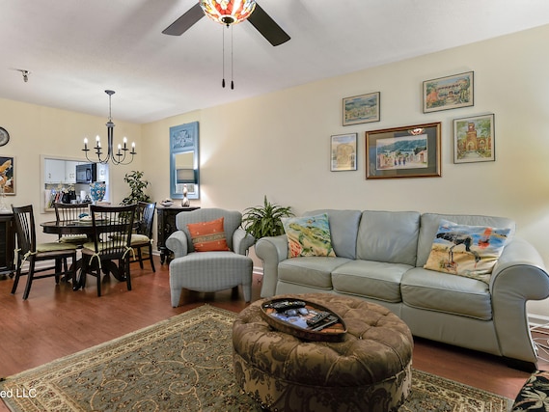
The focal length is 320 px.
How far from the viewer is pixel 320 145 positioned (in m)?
3.98

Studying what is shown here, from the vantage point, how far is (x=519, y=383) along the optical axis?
1.98 meters

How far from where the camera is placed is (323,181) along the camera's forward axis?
3.97 metres

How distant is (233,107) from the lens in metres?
4.79

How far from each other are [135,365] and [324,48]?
312 cm

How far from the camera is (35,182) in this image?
4.71 m

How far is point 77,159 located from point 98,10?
138 inches

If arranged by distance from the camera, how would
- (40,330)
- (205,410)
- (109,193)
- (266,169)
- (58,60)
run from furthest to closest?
(109,193) → (266,169) → (58,60) → (40,330) → (205,410)

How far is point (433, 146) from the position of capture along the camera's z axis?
326 centimetres

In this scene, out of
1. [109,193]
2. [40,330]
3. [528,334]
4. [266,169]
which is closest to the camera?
[528,334]

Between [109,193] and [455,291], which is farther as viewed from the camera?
[109,193]

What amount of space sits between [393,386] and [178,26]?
2.44m

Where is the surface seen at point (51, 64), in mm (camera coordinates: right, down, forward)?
(-2372, -1508, 3245)

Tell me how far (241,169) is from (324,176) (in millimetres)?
1373

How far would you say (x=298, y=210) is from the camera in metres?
4.19

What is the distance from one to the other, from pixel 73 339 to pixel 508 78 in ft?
14.1

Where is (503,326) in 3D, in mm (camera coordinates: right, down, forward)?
(1490, 788, 2129)

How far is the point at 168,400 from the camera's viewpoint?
1688 mm

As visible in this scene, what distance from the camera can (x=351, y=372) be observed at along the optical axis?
1.34 metres

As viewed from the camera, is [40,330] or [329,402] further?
[40,330]

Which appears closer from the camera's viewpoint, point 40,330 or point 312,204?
point 40,330

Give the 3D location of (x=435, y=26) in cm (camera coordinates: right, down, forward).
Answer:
(136, -153, 274)

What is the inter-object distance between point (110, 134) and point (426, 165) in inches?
156
